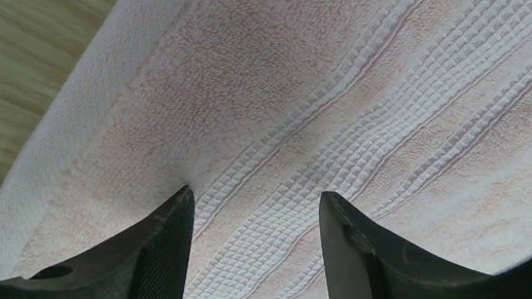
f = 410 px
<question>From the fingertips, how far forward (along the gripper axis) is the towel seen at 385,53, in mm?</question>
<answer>31 mm.</answer>
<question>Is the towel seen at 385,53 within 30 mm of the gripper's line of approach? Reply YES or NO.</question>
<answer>NO</answer>
